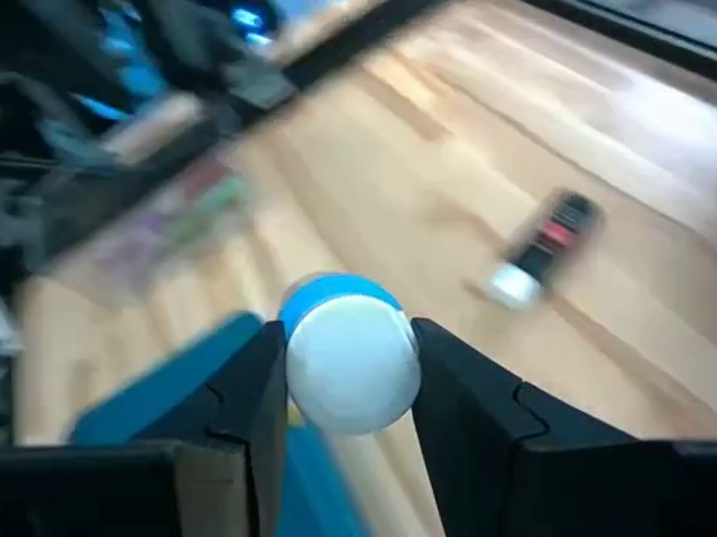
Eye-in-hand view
Q1. I'd like the distance from the camera to the white cap near x=351, y=363.
1. 9.5 centimeters 2. 16.4 centimeters 3. 3.2 centimeters 4. 5.5 centimeters
A1. 1

Q2. Distance to the surface at x=613, y=76 exceeds distance to the surface at x=593, y=404 by how much?
1. 15.1 centimeters 2. 9.6 centimeters
A2. 1

Q3. 200 centimeters: is the surface at x=439, y=42 farther than that from the camera?
1. Yes 2. No
A3. 2

Q4. Please tell me the depth of the dark bottle near x=541, y=246 as seen from the camera.
1. 37.1 centimeters 2. 21.0 centimeters 3. 116.2 centimeters 4. 65.7 centimeters
A4. 1

Q5. how far away is the surface at x=0, y=33 from the dark bottle near x=541, y=246
1. 9.8 centimeters 2. 18.4 centimeters 3. 34.3 centimeters
A5. 3

Q6. Estimate, in the real 3D scene, the distance from the white cap near x=351, y=363 to the surface at x=557, y=381.
1. 29.3 centimeters 2. 14.2 centimeters
A6. 1

Q7. What depth would a depth sensor at the camera report for the surface at x=0, y=33?
1. 34.7 centimeters 2. 23.7 centimeters 3. 16.2 centimeters
A7. 3

